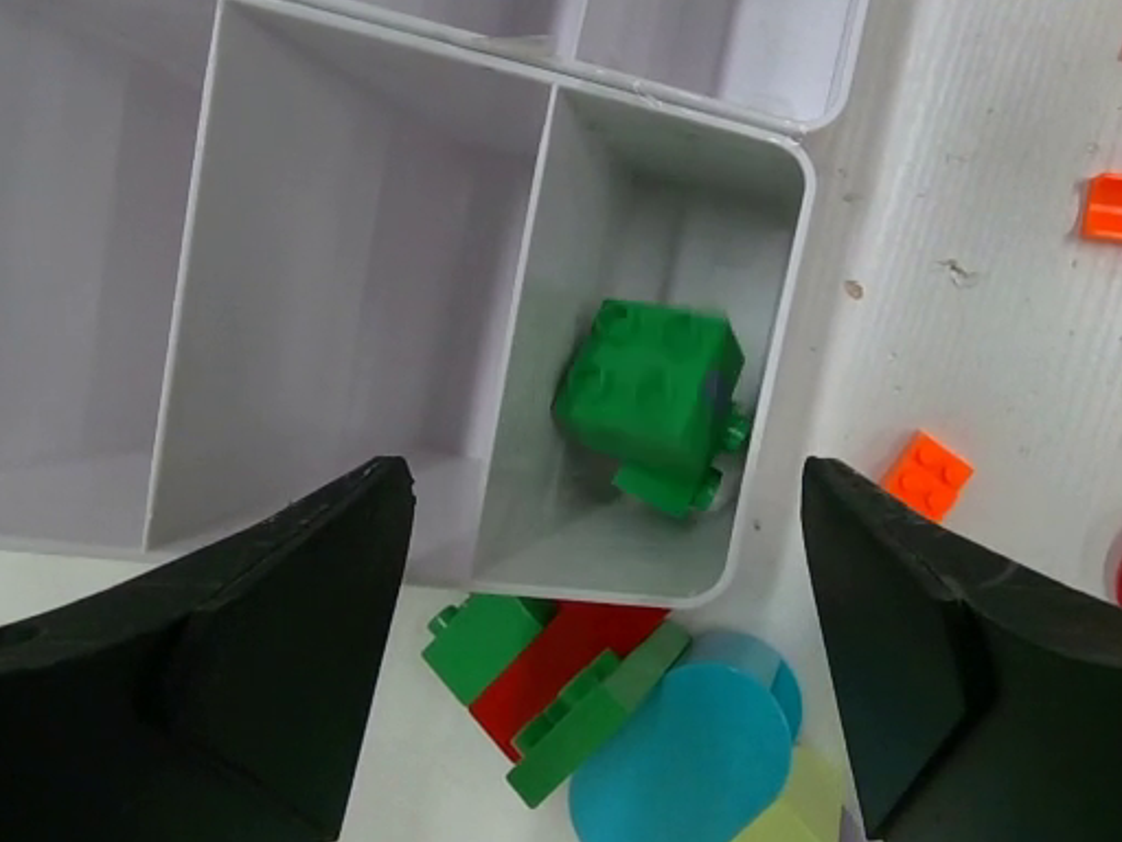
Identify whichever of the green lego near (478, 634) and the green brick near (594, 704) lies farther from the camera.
green lego
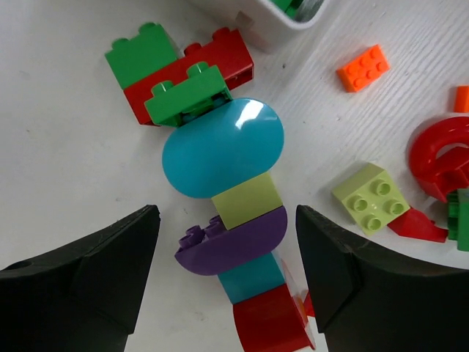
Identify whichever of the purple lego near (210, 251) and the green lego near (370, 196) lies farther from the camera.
green lego
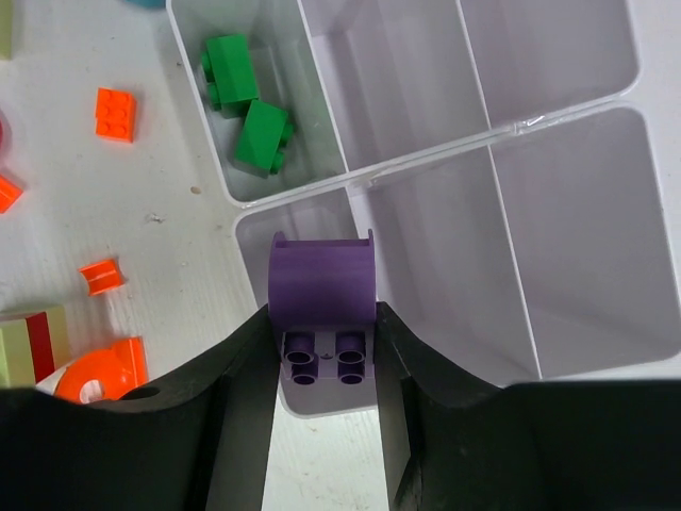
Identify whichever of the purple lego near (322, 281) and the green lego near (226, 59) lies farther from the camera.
green lego
